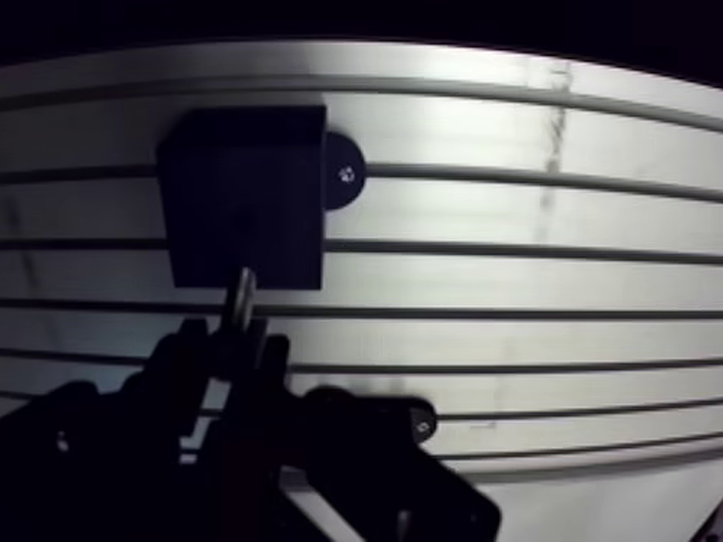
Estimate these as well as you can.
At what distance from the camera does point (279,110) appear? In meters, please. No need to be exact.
It's about 0.28 m away.

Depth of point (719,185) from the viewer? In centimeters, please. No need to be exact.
Its depth is about 32 cm.

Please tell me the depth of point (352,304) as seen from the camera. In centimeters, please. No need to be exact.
Estimated at 36 cm.

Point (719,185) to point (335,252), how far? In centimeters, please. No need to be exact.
Around 27 cm.

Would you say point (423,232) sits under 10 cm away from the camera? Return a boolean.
False

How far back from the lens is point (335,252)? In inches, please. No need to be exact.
13 in, roughly.

